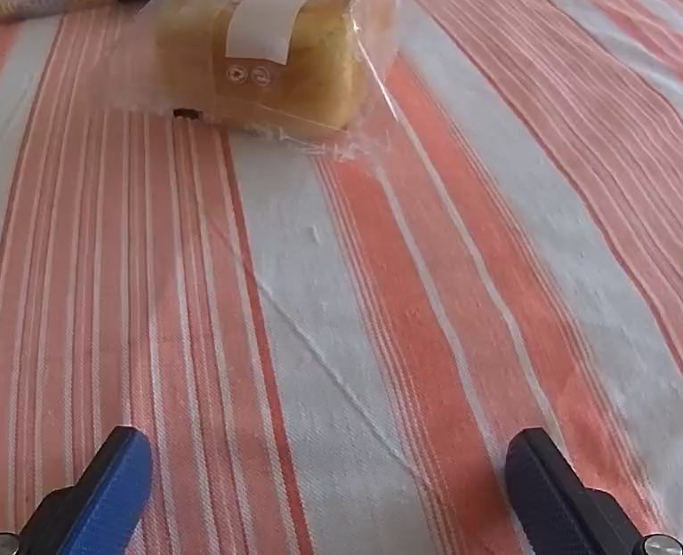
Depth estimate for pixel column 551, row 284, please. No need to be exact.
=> 6 inches
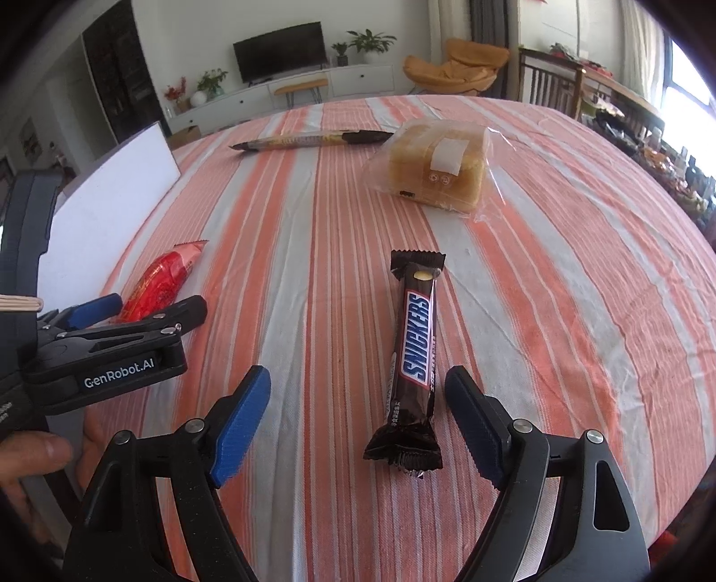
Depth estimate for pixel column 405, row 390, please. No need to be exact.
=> 4 inches
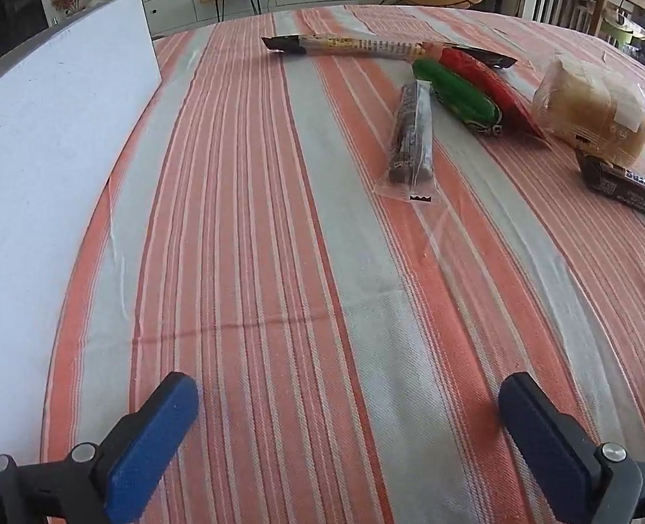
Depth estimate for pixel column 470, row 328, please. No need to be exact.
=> 5 inches
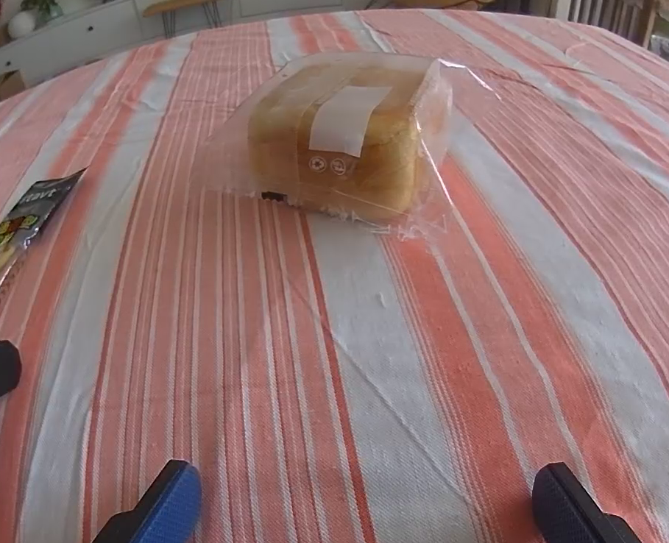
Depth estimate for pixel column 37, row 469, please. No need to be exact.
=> 4 inches
